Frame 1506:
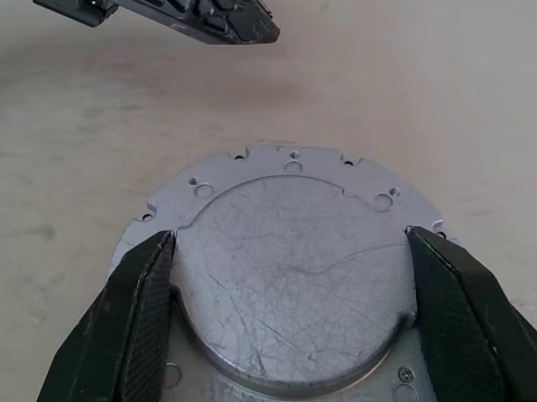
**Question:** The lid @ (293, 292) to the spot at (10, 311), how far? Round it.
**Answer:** approximately 10 centimetres

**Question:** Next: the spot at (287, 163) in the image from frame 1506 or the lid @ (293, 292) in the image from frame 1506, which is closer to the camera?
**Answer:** the lid @ (293, 292) in the image from frame 1506

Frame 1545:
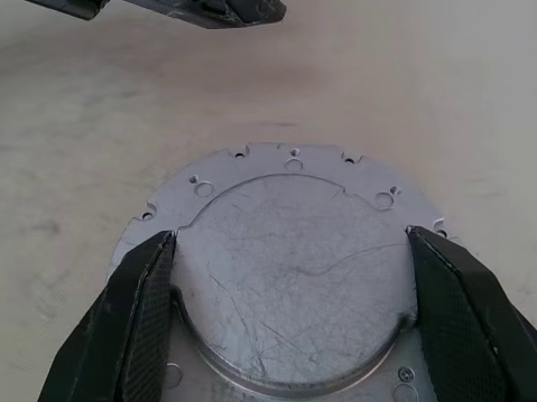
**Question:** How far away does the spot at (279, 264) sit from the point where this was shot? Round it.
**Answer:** approximately 10 centimetres

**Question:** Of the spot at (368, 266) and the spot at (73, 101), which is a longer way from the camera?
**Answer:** the spot at (73, 101)

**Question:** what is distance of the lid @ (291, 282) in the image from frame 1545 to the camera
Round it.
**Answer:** approximately 10 centimetres

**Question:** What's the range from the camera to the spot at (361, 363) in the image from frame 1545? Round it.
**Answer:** approximately 9 centimetres

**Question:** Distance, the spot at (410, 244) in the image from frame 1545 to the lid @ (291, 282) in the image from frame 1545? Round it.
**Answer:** approximately 3 centimetres

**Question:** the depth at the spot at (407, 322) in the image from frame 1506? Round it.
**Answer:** approximately 10 centimetres

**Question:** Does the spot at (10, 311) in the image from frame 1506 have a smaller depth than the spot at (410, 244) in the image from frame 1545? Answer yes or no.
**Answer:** no

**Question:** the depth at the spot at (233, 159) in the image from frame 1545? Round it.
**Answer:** approximately 12 centimetres

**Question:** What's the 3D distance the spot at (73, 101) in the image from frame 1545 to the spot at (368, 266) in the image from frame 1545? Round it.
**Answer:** approximately 16 centimetres

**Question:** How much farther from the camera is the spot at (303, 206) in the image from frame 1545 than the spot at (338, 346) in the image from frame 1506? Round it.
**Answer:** 2 centimetres

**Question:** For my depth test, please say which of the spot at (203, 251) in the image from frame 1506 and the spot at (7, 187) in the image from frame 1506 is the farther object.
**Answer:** the spot at (7, 187) in the image from frame 1506

